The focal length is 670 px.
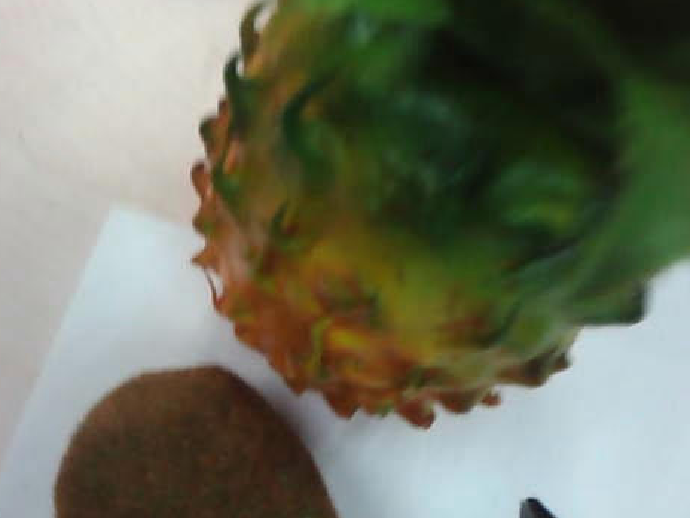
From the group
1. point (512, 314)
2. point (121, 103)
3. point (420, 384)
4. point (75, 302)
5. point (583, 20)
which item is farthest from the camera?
point (121, 103)

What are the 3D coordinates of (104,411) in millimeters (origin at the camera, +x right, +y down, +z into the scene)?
(-51, 32, 142)

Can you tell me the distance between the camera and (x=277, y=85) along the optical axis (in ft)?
0.354

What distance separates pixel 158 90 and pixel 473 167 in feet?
0.518

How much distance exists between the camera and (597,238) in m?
0.096

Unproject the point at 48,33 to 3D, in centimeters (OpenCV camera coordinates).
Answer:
(-9.9, -7.6, 22.3)

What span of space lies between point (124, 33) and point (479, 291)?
178 millimetres

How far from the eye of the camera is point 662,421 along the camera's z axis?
0.212 meters

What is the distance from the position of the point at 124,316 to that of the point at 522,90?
5.51 inches

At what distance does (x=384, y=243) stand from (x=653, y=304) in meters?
0.158

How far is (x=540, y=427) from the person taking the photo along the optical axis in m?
0.204

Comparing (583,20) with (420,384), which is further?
(420,384)

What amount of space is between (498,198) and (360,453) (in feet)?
0.387

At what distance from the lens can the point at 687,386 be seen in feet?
0.717

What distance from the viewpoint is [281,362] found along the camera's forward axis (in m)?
0.153

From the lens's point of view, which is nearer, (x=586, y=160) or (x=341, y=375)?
(x=586, y=160)

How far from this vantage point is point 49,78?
0.217 m

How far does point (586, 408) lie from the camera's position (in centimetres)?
20.9

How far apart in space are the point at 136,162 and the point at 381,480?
4.77 inches

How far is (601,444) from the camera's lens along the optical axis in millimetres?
206

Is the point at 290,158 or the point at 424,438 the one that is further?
the point at 424,438

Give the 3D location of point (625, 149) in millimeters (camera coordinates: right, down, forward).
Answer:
(36, -14, 89)

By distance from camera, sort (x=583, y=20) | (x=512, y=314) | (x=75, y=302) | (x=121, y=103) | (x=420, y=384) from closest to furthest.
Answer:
1. (x=583, y=20)
2. (x=512, y=314)
3. (x=420, y=384)
4. (x=75, y=302)
5. (x=121, y=103)
